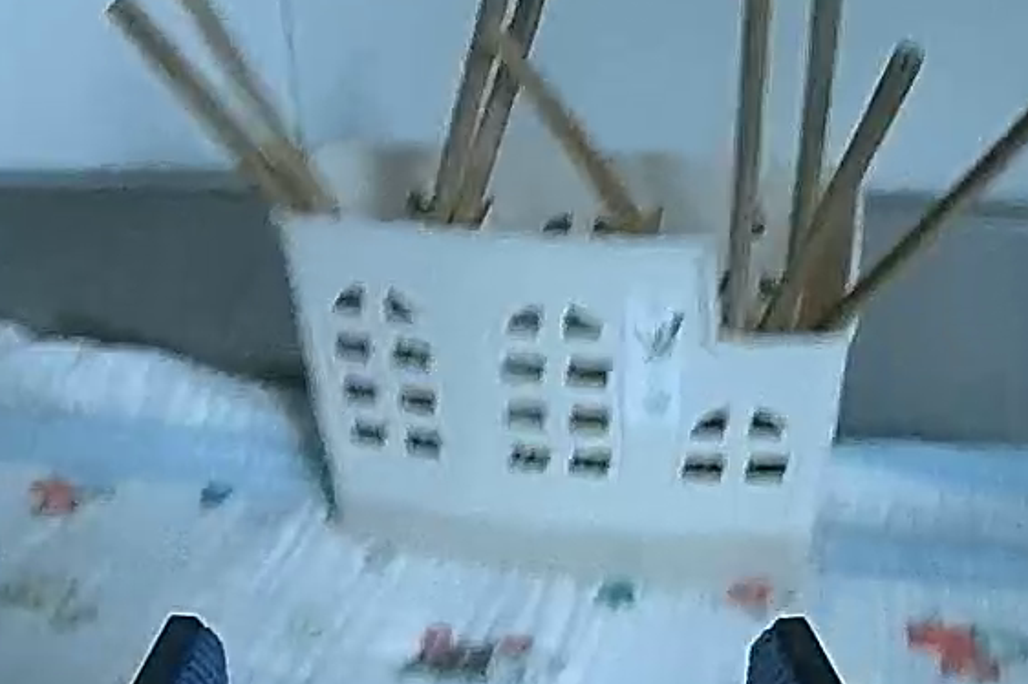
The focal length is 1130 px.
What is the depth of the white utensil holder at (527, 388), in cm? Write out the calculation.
Physical size ≈ 18.9 cm
Edge pixels: (294, 304), (837, 395)
Apparent size = √((837 − 294)² + (395 − 304)²) = 551 px
Distance from the camera = focal length × physical size ÷ apparent size = 1130 × 18.9 ÷ 551 = 38.8 cm
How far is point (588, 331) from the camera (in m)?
0.361
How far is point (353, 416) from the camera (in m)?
0.414
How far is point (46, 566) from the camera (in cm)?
43.5
